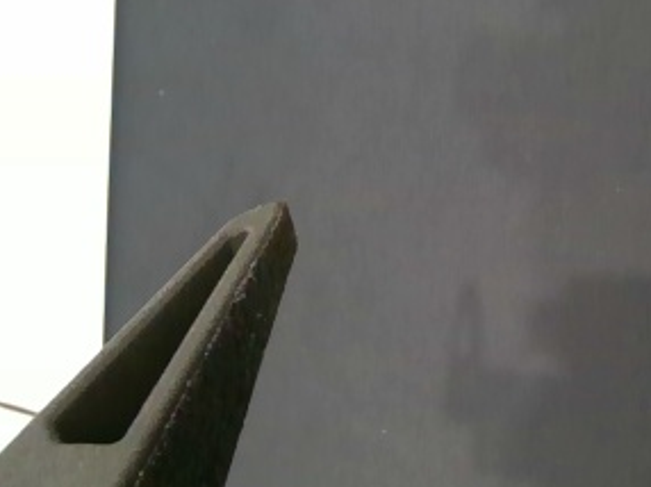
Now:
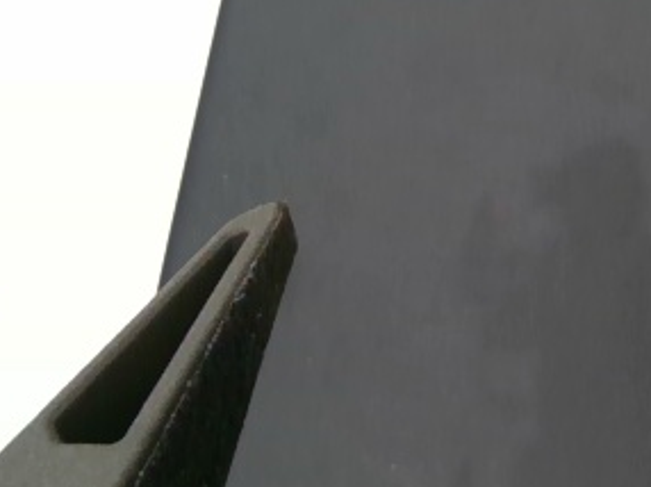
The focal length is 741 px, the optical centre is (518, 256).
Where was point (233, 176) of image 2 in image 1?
[171, 92]
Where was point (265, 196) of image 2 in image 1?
[212, 118]
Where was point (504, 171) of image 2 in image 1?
[494, 84]
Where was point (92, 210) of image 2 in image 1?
[16, 135]
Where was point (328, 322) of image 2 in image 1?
[301, 271]
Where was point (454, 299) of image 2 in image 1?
[440, 245]
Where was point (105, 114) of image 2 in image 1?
[8, 9]
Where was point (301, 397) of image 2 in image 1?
[279, 355]
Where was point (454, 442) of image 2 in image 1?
[447, 406]
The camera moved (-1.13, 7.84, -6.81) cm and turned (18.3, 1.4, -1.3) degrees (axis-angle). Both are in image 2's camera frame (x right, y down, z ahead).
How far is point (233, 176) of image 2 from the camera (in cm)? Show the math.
Same point in image 1: (171, 92)
Lens distortion: small
Corrected for the turn = (171, 92) rotated by (-18.3, -1.4, 1.3) degrees = (157, 323)
Disparity in y = 323 − 176 = 147 px
Pixels from centre = 323 − 256 = 67 px
Depth = (focal length × move down − pixels from centre × move ahead) / disparity = (741 × 7.84 − 67 × (-6.81)) / 147 = (5809.44 − (-456.27)) / 147 = 6265.71 / 147 = 42.6 cm
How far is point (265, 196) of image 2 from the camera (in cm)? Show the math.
Same point in image 1: (212, 118)
Lens distortion: small
Corrected for the turn = (212, 118) rotated by (-18.3, -1.4, 1.3) degrees = (194, 350)
Disparity in y = 350 − 196 = 154 px
Pixels from centre = 350 − 256 = 94 px
Depth = (focal length × move down − pixels from centre × move ahead) / disparity = (741 × 7.84 − 94 × (-6.81)) / 154 = (5809.44 − (-640.14)) / 154 = 6449.58 / 154 = 41.9 cm
